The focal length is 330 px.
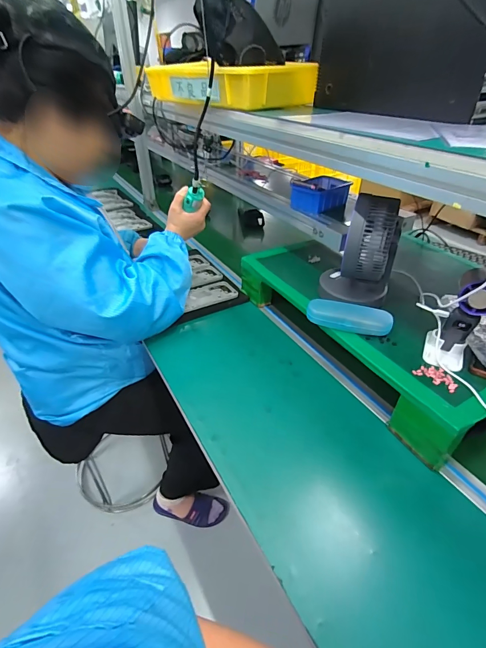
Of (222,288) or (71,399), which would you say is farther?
(222,288)

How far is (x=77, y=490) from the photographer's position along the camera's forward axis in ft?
3.88

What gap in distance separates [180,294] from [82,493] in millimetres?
878

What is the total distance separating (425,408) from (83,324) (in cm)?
60.4

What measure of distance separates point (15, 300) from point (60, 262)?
11.4 centimetres

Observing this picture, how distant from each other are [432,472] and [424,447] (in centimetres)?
3.9

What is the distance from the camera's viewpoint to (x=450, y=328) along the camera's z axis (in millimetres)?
542

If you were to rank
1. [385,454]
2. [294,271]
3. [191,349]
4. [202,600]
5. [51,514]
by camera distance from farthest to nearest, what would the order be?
1. [51,514]
2. [202,600]
3. [294,271]
4. [191,349]
5. [385,454]

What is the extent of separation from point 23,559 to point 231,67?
1.47 meters

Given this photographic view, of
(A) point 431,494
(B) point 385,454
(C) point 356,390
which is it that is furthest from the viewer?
(C) point 356,390

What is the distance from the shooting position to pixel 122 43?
3.622ft

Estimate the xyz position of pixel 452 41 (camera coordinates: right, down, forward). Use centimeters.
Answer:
(34.4, -46.4, 55.0)

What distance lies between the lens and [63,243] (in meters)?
0.58

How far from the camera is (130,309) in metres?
0.64

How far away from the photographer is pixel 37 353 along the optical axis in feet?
2.34

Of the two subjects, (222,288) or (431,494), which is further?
(222,288)

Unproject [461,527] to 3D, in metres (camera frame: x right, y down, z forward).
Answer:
(0.301, 0.280, 0.461)

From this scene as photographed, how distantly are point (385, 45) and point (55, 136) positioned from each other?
0.65 m

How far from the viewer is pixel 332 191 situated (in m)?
0.81

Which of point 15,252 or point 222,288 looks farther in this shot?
point 222,288

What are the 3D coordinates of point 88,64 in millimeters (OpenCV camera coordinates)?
(-273, -460, 593)

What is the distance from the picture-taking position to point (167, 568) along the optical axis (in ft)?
1.08

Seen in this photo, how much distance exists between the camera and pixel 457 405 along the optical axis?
1.624 ft
